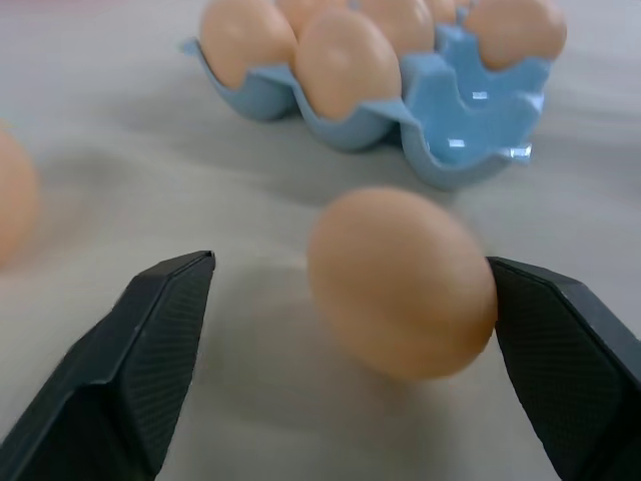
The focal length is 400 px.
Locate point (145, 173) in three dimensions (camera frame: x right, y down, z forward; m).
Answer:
(-0.069, -0.027, 0.155)

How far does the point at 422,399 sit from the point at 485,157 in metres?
0.102

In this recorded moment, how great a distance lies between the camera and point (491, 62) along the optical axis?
21.1 cm

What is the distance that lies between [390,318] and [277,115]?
0.140 metres

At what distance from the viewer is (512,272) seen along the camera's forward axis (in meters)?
0.085

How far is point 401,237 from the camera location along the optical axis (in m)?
0.086

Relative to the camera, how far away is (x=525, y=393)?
0.078m

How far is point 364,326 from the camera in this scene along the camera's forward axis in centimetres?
8.7

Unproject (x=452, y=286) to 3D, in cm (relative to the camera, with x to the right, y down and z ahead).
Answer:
(2.7, 0.9, 8.1)

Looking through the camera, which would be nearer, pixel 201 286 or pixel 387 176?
pixel 201 286

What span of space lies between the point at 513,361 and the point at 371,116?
11.5 centimetres

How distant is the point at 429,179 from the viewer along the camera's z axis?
162 millimetres

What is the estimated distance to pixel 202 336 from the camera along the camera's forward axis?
0.321 feet

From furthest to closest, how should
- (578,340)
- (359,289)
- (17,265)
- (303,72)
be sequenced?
(303,72) > (17,265) > (359,289) > (578,340)

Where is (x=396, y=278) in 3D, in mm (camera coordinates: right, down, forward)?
(16, 8, 83)

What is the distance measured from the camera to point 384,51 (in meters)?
0.164

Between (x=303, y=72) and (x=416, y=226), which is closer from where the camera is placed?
(x=416, y=226)

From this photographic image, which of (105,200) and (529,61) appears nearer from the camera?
(105,200)

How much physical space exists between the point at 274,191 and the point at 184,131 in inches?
2.32

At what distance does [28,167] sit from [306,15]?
137mm

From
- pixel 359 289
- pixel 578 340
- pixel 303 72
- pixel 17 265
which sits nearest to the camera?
pixel 578 340

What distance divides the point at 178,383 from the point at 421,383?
0.191 ft

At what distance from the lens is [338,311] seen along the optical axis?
0.091m
